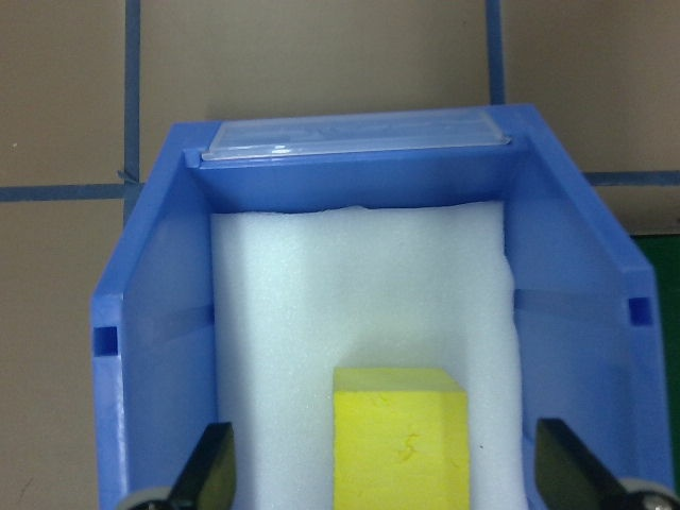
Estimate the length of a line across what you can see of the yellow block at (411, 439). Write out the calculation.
Actual size ≈ 5.8 cm
Edge pixels: (335, 439), (468, 439)
Size in the image = 468 - 335 = 133 px
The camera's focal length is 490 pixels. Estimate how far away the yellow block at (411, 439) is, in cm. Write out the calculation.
Distance = focal length * actual size / size in the image = 490 * 5.8 / 133 = 21.4 cm
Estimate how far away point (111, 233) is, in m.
0.313
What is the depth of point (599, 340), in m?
0.192
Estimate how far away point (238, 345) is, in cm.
27.5
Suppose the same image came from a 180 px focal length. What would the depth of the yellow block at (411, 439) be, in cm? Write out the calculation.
Distance = focal length * actual size / size in the image = 180 * 5.8 / 133 = 7.8 cm
